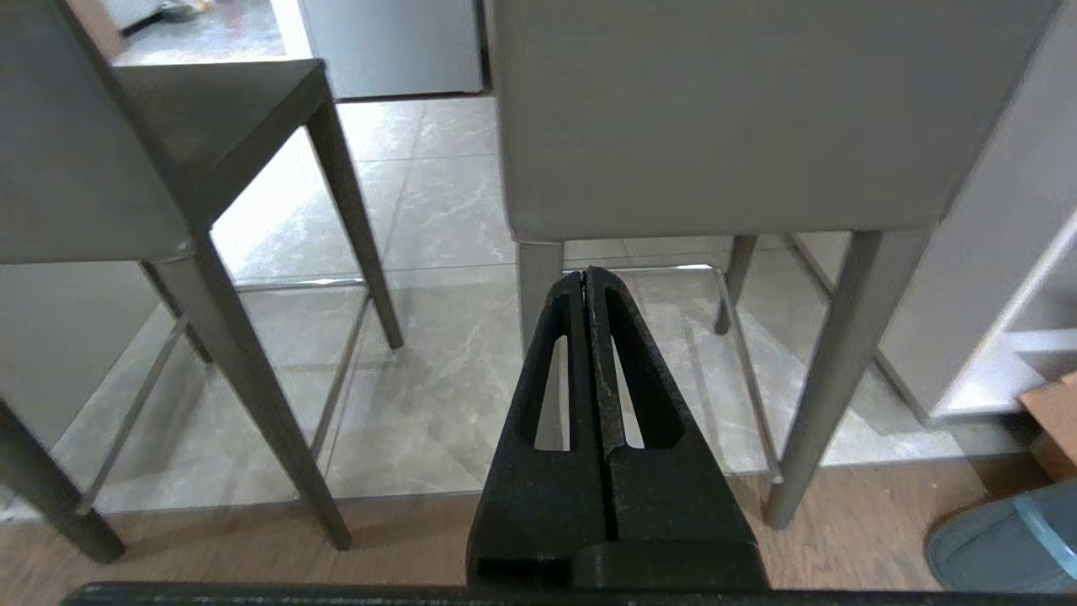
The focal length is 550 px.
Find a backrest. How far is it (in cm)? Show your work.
Position in the image: (708, 116)
Edges: (499, 120), (995, 120)
Size in the image = 995 - 499 = 496 px
True size: about 36.3 cm
Depth = focal length * true size / size in the image = 550 * 36.3 / 496 = 40.3 cm
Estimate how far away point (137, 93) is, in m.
0.637
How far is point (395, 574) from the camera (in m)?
0.775
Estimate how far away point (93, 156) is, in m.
0.402
